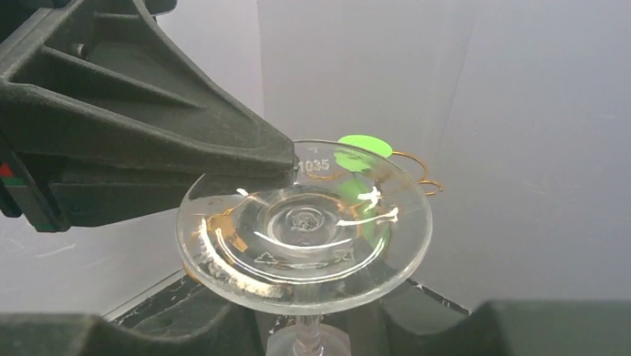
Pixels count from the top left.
Judging by eye, the point at 605,200 is 20.7 inches from the camera.
Judging by eye, the point at 45,20 is 4.9 inches from the camera.
Judging by eye, the point at 355,14 is 26.8 inches from the camera.
Judging by eye, the point at 463,6 is 22.2 inches from the camera.
Judging by eye, the point at 36,14 is 5.0 inches from the camera.
Judging by eye, the point at 414,323 is 2.7 inches from the camera.
Judging by eye, the point at 296,88 is 32.4 inches from the camera.
The point at 605,200 lies at a distance from the point at 355,14 of about 18.6 inches.
